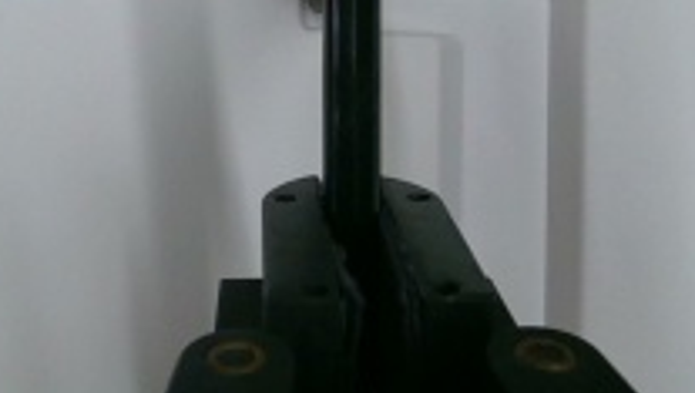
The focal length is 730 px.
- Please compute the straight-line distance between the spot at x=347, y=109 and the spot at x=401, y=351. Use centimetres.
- 3.2 cm.
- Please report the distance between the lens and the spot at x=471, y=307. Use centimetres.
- 8.0 cm.
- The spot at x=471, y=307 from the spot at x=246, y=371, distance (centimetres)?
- 2.5 cm.
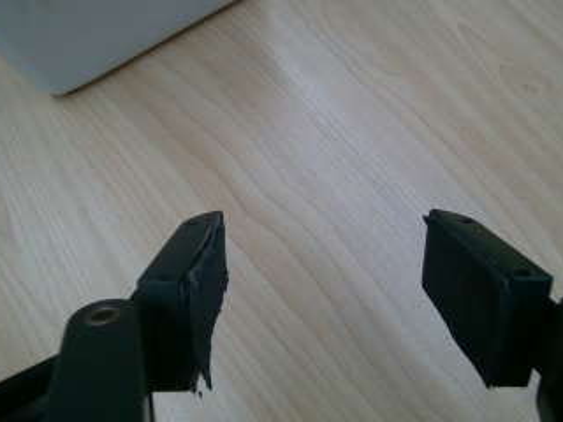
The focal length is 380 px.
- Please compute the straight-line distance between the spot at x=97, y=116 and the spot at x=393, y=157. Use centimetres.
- 16.8 cm.
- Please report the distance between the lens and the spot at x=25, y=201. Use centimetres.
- 20.5 cm.
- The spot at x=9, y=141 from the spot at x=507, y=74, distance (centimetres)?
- 29.3 cm.
